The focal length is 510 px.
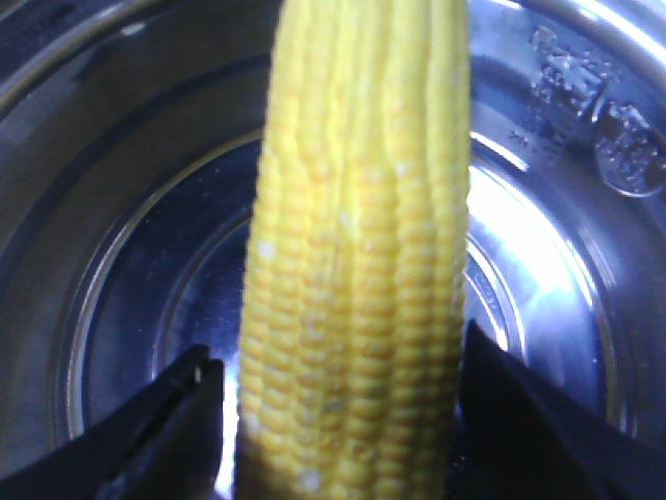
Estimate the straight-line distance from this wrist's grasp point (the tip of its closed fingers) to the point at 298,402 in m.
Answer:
0.03

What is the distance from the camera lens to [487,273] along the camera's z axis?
0.18m

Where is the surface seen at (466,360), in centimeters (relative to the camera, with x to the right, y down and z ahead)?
(3.2, 2.8, 11.9)

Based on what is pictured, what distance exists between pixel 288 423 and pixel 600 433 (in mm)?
51

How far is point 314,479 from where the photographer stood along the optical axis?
0.09m

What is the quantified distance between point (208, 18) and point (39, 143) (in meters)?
0.06

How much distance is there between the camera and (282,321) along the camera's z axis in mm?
94

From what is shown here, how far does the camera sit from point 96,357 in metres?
0.17

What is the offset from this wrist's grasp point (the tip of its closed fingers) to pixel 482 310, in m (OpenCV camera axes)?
(0.049, -0.007, 0.058)

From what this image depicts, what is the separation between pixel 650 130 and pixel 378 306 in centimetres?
9.8

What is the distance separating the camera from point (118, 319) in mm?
172

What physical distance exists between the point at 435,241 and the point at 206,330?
113 mm

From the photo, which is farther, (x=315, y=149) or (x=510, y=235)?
(x=510, y=235)

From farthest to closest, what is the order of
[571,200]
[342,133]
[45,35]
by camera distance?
[571,200] > [45,35] > [342,133]

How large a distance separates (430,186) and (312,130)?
0.93 inches

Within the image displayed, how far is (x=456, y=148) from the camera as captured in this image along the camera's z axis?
3.78 inches

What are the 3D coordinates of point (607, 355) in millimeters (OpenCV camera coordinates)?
(84, 36, 156)

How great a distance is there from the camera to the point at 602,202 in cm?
15.5

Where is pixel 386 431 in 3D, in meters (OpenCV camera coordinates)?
(0.010, 0.035, 0.093)

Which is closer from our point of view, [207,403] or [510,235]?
[207,403]

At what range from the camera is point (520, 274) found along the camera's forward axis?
0.17m

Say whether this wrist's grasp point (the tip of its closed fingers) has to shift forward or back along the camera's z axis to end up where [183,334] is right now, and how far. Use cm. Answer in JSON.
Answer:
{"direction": "forward", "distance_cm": 6.3}

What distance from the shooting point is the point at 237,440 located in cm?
10.2

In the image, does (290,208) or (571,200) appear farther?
(571,200)

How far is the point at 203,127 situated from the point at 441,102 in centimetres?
10.3

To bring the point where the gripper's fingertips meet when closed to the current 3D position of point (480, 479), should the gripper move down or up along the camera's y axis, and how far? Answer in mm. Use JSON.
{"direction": "down", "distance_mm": 35}

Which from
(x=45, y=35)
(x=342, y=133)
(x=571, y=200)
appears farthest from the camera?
(x=571, y=200)
